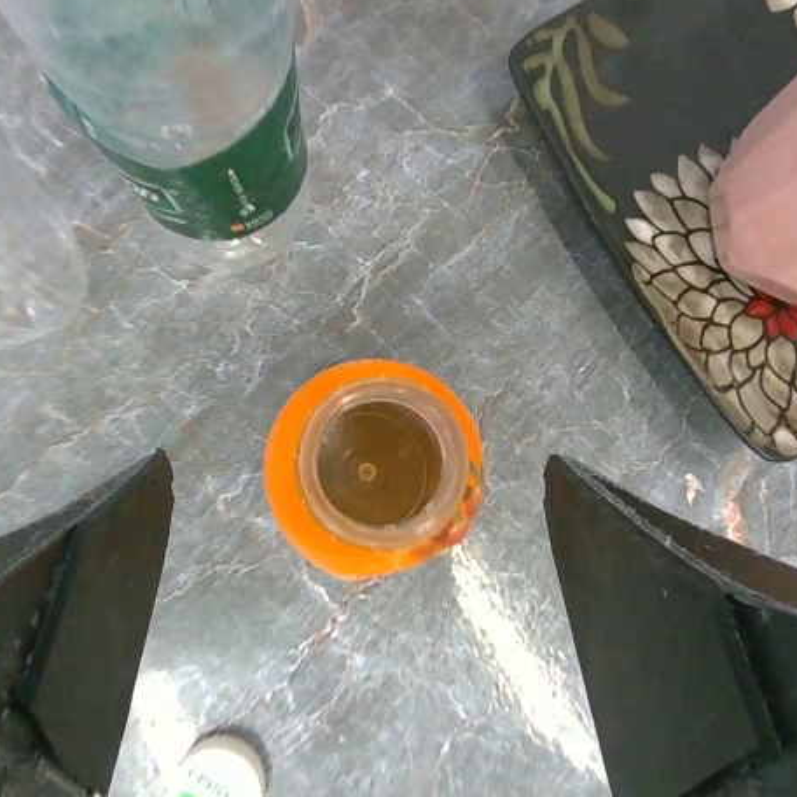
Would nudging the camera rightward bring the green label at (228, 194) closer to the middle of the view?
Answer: no
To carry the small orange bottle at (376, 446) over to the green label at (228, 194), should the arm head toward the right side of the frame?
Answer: no
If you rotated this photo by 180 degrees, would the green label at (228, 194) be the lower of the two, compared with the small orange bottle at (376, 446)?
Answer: yes
